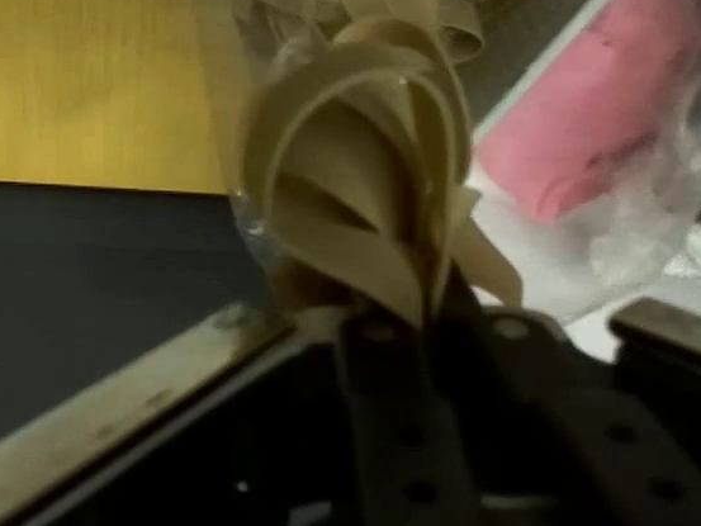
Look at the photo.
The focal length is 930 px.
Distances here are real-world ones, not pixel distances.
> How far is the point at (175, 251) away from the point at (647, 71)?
278 mm.
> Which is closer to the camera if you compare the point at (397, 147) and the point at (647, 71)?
The point at (397, 147).
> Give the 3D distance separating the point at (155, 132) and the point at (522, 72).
265 mm.
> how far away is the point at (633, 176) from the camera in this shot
510 mm.
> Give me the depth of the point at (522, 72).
288 mm.
